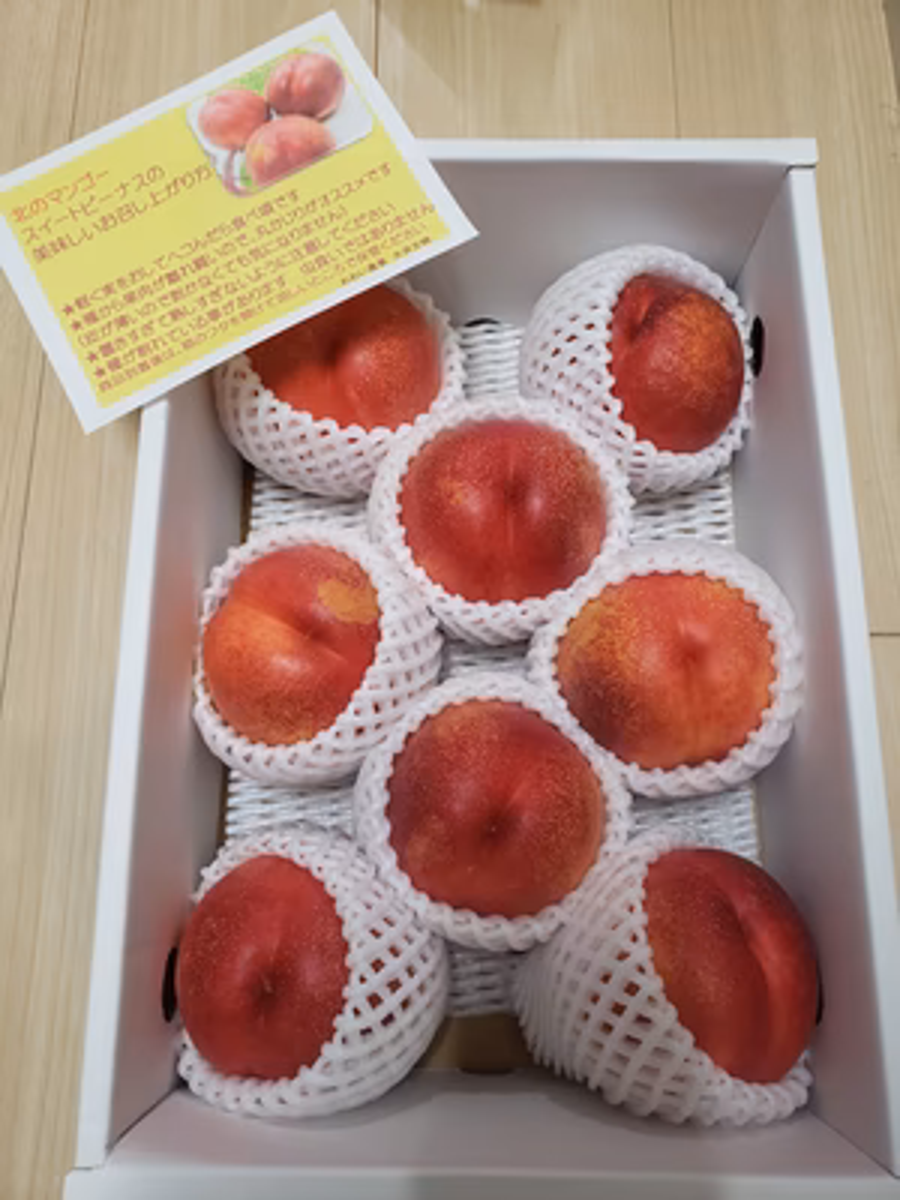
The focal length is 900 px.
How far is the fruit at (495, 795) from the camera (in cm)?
30.8
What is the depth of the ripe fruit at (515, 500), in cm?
33.4
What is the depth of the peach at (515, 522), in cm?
33.4
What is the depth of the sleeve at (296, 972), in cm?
30.2
